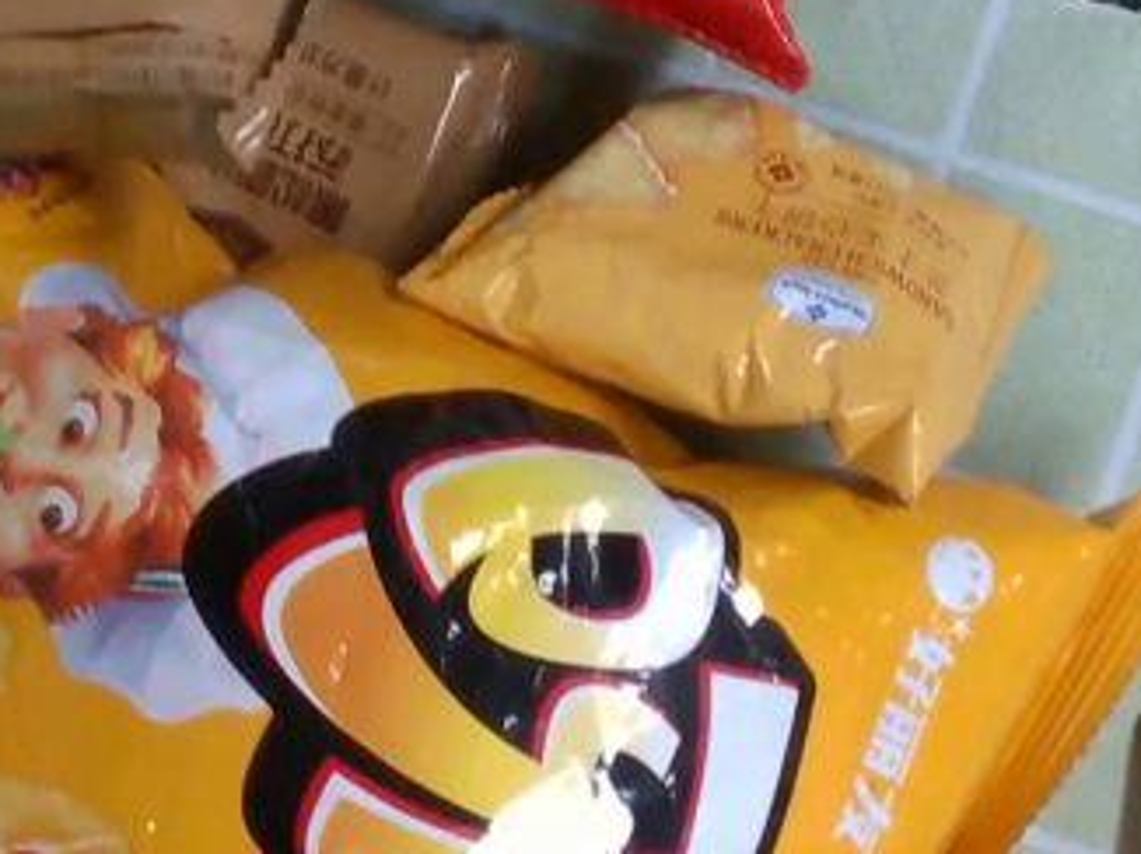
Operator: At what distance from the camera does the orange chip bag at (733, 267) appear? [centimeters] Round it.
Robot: 30 cm
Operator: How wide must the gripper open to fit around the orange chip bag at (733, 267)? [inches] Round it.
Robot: 3 in
